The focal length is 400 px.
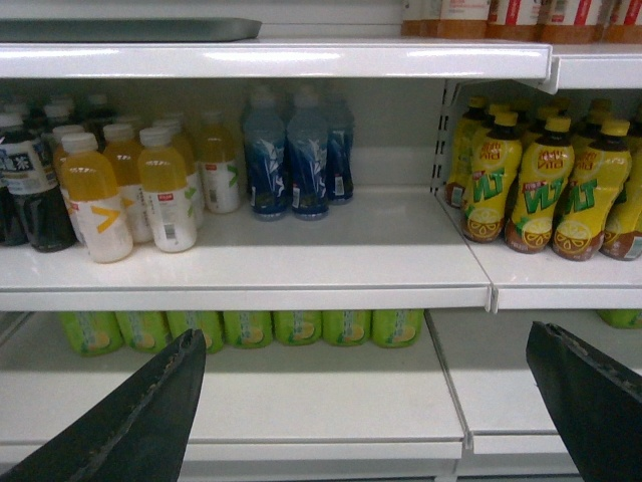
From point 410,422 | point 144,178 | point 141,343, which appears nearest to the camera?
point 144,178

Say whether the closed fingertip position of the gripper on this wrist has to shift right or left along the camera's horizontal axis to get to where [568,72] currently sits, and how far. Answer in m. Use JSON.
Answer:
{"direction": "right", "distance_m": 0.232}

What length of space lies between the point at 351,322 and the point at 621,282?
17.03 inches

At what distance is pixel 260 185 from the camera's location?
0.70 m

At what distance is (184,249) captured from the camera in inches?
24.69

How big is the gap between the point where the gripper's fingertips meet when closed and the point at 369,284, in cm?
46.2

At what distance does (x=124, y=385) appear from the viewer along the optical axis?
0.08m

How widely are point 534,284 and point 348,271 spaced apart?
25.9 centimetres

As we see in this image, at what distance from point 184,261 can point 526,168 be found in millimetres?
521

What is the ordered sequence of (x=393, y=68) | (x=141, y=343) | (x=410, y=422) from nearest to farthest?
(x=393, y=68) < (x=410, y=422) < (x=141, y=343)

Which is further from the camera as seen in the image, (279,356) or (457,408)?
(279,356)

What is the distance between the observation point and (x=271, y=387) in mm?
730

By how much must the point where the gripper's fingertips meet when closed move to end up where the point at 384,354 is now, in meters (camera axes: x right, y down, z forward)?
(0.104, 0.187, 0.694)

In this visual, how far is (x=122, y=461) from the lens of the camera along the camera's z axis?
0.218ft

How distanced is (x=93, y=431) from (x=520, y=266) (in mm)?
624

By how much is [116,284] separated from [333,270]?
0.30m

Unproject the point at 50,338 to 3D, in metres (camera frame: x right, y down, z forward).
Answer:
(-0.576, 0.189, 0.839)

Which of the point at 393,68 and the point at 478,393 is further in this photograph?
the point at 478,393

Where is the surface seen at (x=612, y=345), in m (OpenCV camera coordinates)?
(0.573, 0.196, 0.804)

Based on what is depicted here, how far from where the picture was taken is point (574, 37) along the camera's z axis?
0.53 m

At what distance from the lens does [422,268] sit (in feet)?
1.95

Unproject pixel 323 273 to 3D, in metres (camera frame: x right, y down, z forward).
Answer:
(-0.005, 0.036, 0.583)

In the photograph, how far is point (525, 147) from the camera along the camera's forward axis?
582 mm

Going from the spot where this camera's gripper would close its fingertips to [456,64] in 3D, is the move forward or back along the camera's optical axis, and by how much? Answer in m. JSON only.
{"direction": "forward", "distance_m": 0.296}

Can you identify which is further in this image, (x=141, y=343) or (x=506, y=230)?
(x=141, y=343)

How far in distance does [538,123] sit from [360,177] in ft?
1.14

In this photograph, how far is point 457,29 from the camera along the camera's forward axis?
52.6cm
